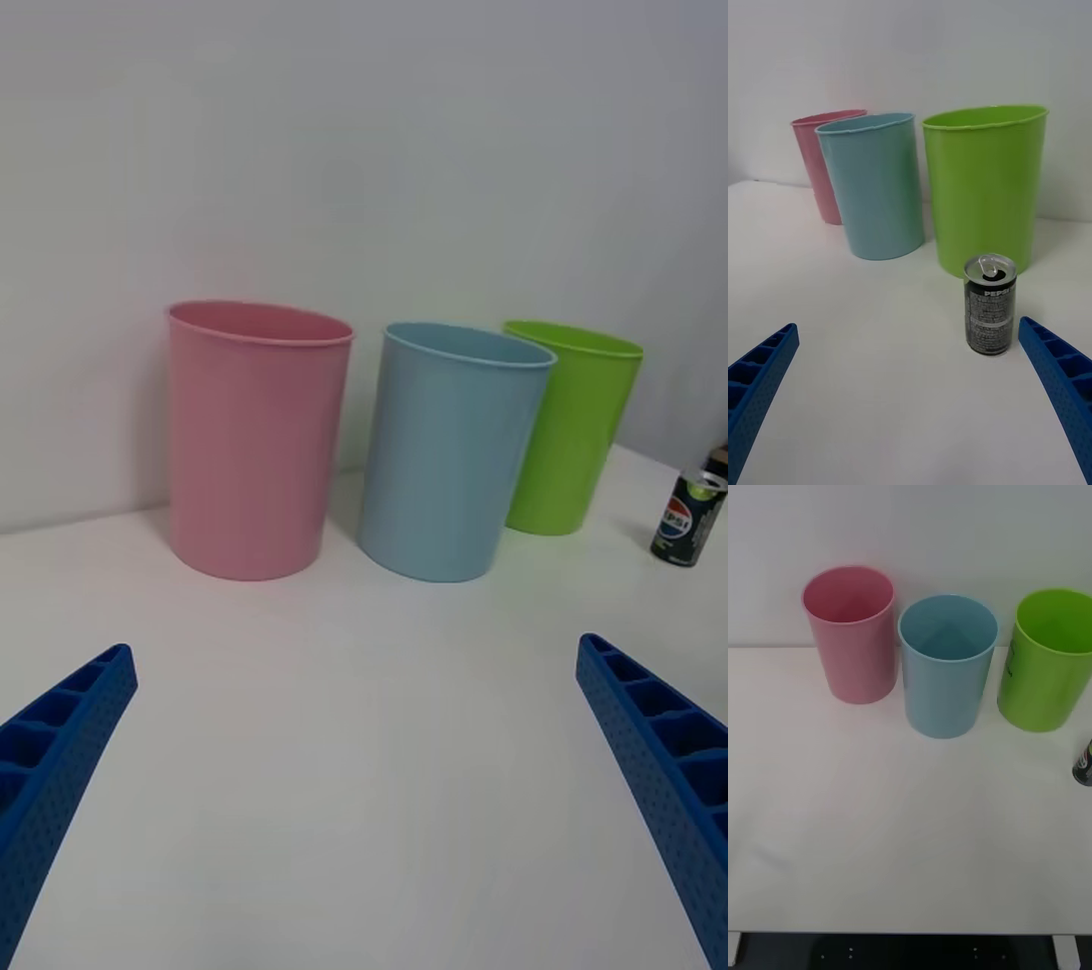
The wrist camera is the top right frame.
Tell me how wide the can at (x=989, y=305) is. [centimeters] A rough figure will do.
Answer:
~5 centimeters
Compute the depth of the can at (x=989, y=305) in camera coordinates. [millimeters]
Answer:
~288 millimeters
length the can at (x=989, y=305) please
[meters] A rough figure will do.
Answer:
~0.11 meters
